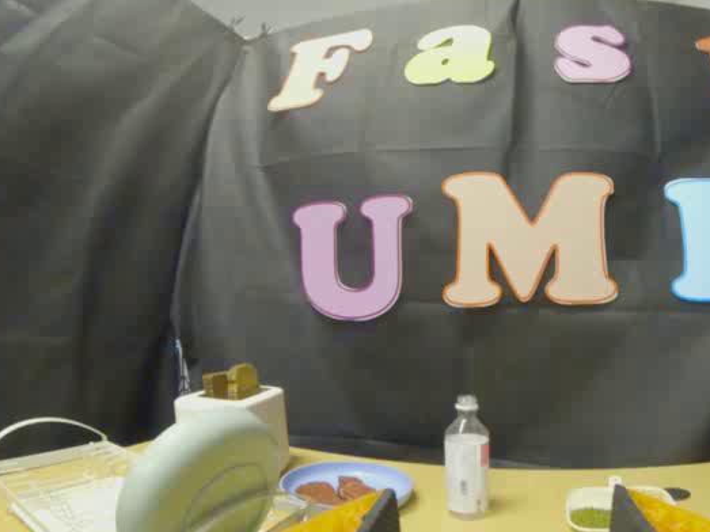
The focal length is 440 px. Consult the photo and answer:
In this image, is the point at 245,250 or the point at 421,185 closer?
the point at 421,185

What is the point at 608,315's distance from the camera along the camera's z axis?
0.772 metres

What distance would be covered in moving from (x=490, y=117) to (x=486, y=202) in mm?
251

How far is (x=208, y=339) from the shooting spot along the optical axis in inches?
47.04

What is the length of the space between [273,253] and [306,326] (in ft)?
0.769

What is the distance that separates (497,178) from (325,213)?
0.429 metres

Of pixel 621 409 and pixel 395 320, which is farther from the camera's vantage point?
pixel 395 320

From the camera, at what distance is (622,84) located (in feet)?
2.766

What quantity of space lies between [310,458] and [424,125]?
0.884 m

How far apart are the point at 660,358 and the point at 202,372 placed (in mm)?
1159

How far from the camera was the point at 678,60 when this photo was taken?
78.8 centimetres

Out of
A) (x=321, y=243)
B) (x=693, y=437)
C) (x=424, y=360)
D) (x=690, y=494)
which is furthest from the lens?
(x=321, y=243)

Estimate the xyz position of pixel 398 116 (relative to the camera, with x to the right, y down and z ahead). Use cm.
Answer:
(8.2, -43.5, 107.6)

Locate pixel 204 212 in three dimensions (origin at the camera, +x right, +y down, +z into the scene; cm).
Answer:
(-46.0, -18.7, 127.0)

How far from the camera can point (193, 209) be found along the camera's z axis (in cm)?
130.7

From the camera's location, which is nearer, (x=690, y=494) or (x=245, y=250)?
(x=690, y=494)

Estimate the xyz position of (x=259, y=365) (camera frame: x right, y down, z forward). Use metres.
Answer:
(-0.263, 0.283, 1.134)

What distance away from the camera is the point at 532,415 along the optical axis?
2.669 ft

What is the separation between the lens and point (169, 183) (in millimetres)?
1239

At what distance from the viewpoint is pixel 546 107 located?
91.5cm

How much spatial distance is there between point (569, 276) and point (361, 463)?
583mm

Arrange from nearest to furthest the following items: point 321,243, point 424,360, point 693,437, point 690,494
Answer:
point 690,494
point 693,437
point 424,360
point 321,243

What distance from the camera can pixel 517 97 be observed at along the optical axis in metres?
0.950
